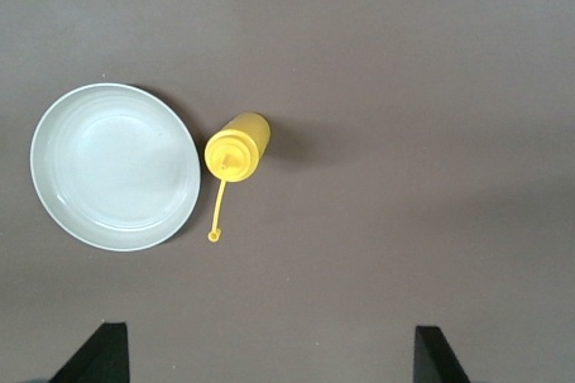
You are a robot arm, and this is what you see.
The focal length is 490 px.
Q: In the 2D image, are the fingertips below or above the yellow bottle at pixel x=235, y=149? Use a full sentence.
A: The fingertips appear below the yellow bottle at pixel x=235, y=149 in the 2D image.
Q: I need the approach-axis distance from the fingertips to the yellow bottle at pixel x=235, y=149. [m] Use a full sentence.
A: The forward distance from the fingertips along the gripper's pointing direction to the yellow bottle at pixel x=235, y=149 is 0.261 m.
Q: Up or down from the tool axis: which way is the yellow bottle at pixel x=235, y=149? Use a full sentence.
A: In the tool frame, the vertical direction toward the yellow bottle at pixel x=235, y=149 is up.
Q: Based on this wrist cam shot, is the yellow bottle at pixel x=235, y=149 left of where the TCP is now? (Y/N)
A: Y.
